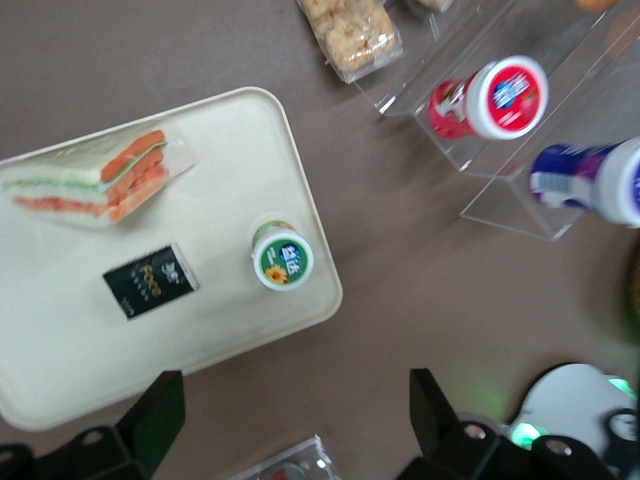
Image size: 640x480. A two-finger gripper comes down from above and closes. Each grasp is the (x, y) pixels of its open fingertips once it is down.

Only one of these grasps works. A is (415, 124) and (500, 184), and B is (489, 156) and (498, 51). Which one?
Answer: B

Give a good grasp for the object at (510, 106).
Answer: [[480, 52], [491, 154]]

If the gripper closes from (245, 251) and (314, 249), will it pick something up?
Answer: Yes

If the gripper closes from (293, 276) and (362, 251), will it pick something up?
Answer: No

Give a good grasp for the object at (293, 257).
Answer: [[244, 267], [316, 239]]

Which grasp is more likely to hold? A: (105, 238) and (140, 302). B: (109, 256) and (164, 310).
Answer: B

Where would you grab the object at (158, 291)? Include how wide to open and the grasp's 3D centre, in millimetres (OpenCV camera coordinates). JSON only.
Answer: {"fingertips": [[136, 245], [170, 307]], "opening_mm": 75, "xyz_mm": [-179, 39, 403]}

